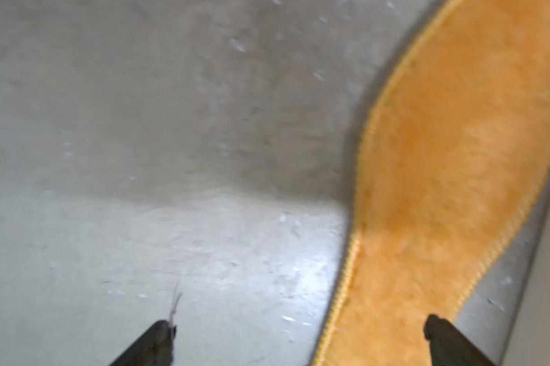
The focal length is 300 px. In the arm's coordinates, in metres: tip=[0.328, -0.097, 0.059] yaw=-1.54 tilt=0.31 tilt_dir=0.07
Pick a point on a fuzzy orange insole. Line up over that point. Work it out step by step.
Fuzzy orange insole: at (464, 128)
Going straight down, the gripper lands at: (306, 263)
Offset right in the picture: about 0.066 m
Offset up in the picture: about 0.060 m
Picture right, in the arm's axes = (cos(yaw), sin(yaw)) = (cos(-1.54), sin(-1.54)) = (0.031, -1.000)
Picture up, in the arm's axes = (-sin(yaw), cos(yaw)) = (1.000, 0.031)
Move = offset right * picture right + offset up * picture up = 0.066 * (0.031, -1.000) + 0.060 * (1.000, 0.031) = (0.062, -0.064) m
Goal = tip + move = (0.328, -0.097) + (0.062, -0.064) = (0.390, -0.161) m
Length of the move = sqrt(0.062^2 + (-0.064)^2) = 0.089 m
Lined up before moving (within 0.02 m)? 0.089 >= 0.02, so no
